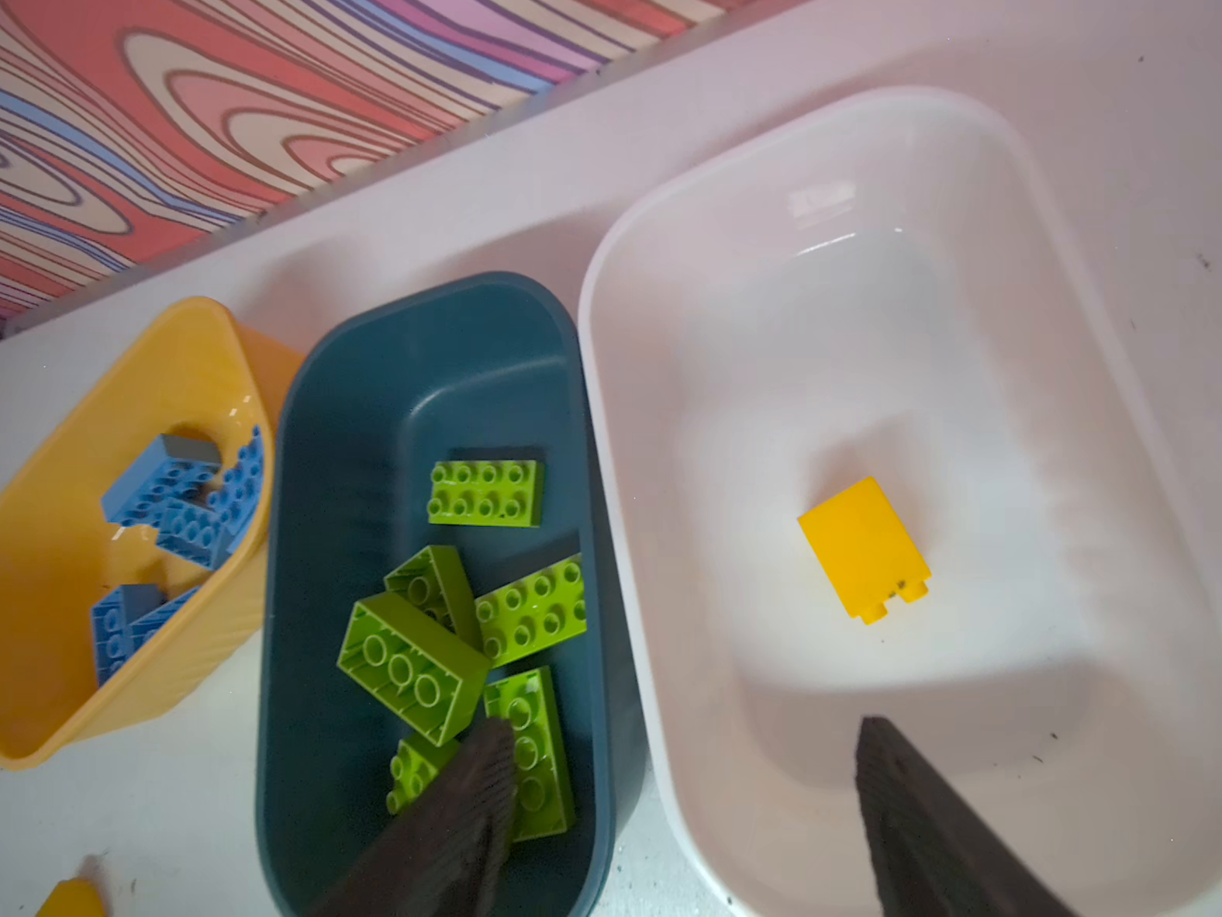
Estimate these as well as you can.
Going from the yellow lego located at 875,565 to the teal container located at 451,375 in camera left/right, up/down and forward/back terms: 7.8in left, 3.1in up and 4.1in forward.
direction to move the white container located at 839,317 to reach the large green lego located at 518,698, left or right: left
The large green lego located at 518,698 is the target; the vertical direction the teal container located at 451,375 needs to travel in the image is down.
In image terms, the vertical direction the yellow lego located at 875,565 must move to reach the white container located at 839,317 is up.
